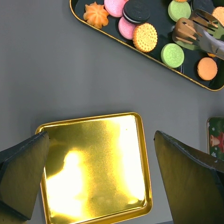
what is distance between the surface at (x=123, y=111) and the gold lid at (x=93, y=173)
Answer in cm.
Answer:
Close to 11.5cm.
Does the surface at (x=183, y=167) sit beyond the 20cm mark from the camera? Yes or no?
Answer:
No.
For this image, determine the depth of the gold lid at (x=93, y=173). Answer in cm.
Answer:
30.0cm from the camera.
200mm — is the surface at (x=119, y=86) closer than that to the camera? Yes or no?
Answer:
No.
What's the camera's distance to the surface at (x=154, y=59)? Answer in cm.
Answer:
Somewhere near 31.5cm.
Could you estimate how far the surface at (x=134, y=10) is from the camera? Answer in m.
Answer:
Approximately 0.296m.
